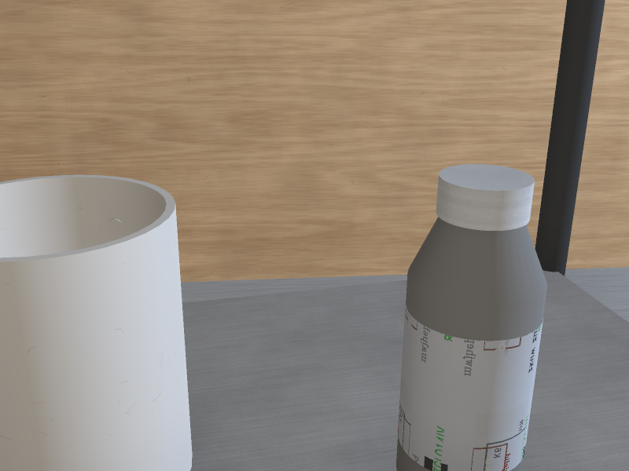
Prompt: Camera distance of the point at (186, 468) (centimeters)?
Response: 26.3

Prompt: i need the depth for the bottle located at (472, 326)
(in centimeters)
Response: 22.3

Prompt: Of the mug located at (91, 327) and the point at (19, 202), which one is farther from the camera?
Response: point at (19, 202)

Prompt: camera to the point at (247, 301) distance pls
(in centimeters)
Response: 40.3

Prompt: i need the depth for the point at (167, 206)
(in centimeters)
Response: 23.8

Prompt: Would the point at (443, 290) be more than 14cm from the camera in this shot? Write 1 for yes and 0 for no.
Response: 1

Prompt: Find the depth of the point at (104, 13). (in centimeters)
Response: 68.5

